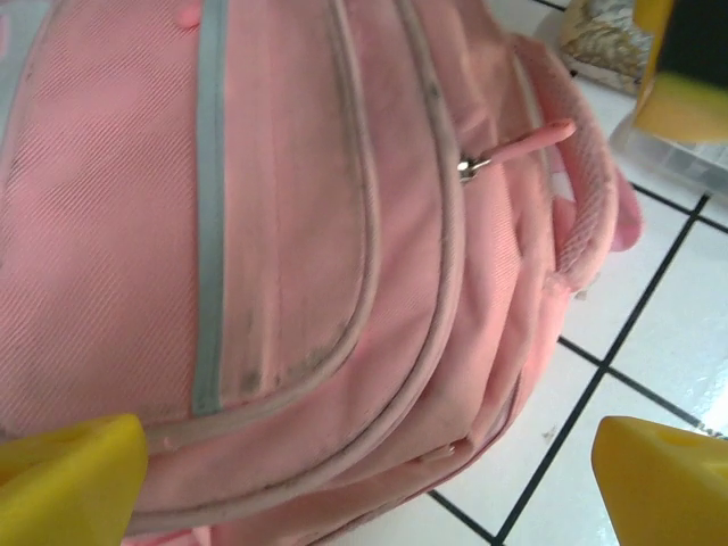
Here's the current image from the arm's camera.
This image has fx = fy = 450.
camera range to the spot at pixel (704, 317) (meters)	0.223
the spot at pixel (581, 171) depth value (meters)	0.190
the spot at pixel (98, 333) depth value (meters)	0.145
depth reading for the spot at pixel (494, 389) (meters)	0.158
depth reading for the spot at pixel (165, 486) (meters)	0.128
